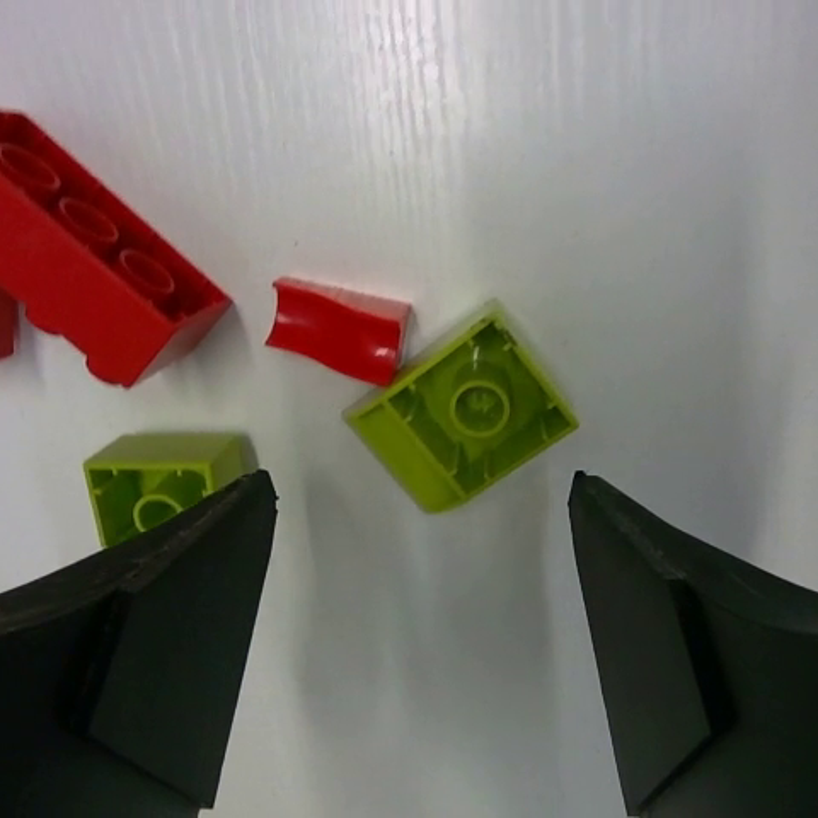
Query: Loading items starting from the right side of the image, is the upturned yellow-green brick at x=464, y=408 loaded after or before the long red brick at x=60, y=239?
Result: Before
Query: Which way, right or left in the camera's view, would the upturned yellow-green brick at x=464, y=408 move if kicked on the side turned away from the long red brick at x=60, y=239?
Result: Left
